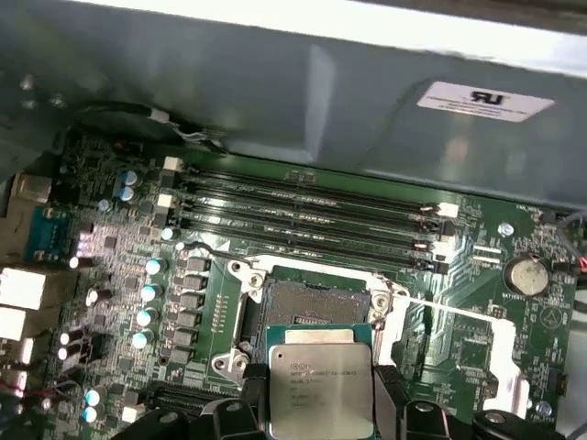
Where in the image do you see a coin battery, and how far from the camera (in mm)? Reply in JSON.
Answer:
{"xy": [526, 272], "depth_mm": 196}

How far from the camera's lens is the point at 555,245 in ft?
0.664

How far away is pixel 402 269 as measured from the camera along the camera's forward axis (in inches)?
8.00

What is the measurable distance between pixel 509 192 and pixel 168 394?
0.712 ft

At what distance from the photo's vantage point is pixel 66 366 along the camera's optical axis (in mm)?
201

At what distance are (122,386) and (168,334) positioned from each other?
0.041m

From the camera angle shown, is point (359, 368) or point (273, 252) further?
point (273, 252)

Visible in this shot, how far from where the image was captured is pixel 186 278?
200 millimetres

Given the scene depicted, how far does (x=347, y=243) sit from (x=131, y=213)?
0.124 m

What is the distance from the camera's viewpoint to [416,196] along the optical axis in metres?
0.203

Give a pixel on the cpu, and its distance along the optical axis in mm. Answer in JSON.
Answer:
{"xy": [318, 390], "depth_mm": 150}

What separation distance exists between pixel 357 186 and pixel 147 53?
0.426ft

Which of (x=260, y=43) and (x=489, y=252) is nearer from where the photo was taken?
(x=260, y=43)

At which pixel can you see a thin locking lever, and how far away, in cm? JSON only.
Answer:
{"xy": [459, 311], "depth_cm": 20.2}

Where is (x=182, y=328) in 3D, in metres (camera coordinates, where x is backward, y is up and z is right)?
(-0.204, -0.058, -0.061)

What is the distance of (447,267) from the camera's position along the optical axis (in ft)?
0.610

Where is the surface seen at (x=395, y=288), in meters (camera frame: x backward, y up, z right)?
(-0.203, -0.035, 0.058)

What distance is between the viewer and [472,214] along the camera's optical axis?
20.4 centimetres

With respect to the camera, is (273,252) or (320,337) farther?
(273,252)

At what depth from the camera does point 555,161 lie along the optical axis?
0.435 ft
